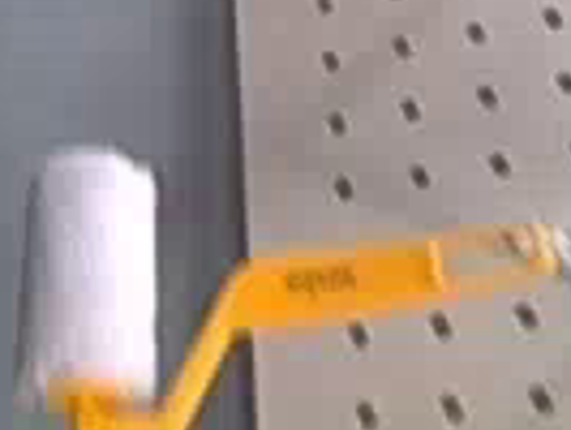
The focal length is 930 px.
**Guess how far the spot at (169, 371) is from the lens. Reply in plain English.**
Depth: 386 millimeters.

**How far does the spot at (487, 410) lie from the point of view of this shot? Reply in plain English.**
325 millimeters from the camera.

**What distance separates the spot at (379, 10) from the spot at (135, 70)? Reply in plain English.**
They're about 124 millimeters apart.

**How far does the camera sit from the spot at (465, 298)? Reply in plain English.**
I'd say 340 millimeters.

**What's the distance from my viewpoint to the spot at (379, 10)? Reply in plain English.**
Estimated at 392 millimeters.

**Depth estimate for the spot at (135, 70), please. Reply in plain English.**
445 millimeters, roughly.

**How far away from the viewer does the spot at (379, 389) sit? Reply in plain English.**
It's roughly 334 millimeters from the lens.

**camera to the spot at (482, 58) distance pls
Reply in plain English.**
373 millimeters, roughly.

